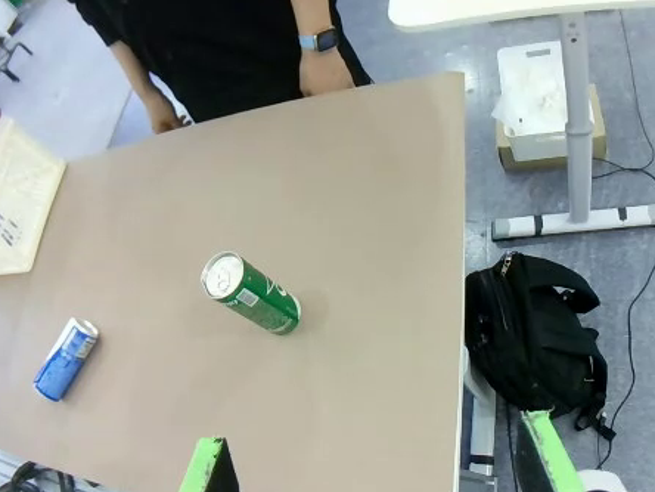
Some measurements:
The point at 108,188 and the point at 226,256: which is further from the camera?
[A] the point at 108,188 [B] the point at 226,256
A
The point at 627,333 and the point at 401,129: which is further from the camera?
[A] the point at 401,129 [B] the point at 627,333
B
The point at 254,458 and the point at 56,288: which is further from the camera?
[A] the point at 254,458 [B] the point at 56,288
B
